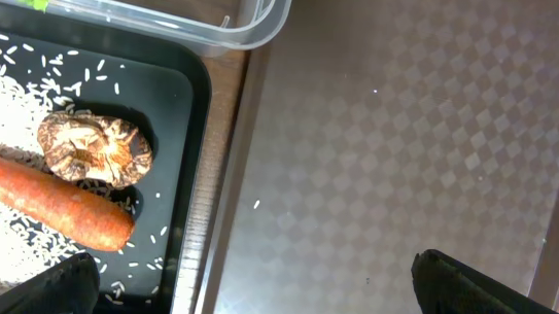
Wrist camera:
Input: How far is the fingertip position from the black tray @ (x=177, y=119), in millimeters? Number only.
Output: 148
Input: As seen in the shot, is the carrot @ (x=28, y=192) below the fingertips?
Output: no
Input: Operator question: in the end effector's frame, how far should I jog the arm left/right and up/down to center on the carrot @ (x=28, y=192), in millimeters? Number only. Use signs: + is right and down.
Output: -129, 31
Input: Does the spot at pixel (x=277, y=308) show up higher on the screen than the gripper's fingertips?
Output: no
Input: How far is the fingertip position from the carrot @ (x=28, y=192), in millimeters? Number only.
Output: 159
